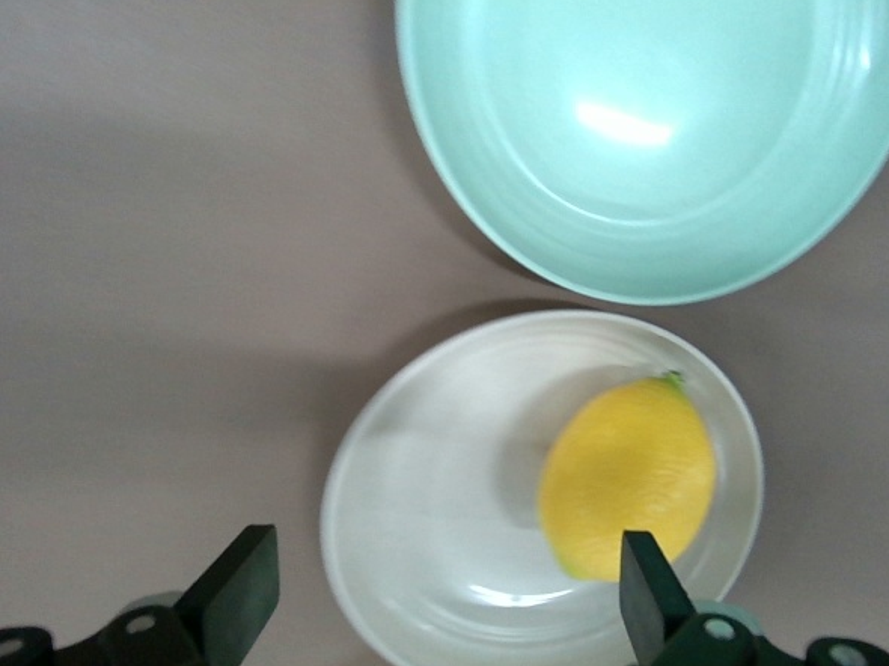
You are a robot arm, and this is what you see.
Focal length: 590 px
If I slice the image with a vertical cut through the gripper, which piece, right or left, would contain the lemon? right
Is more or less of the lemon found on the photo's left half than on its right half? less
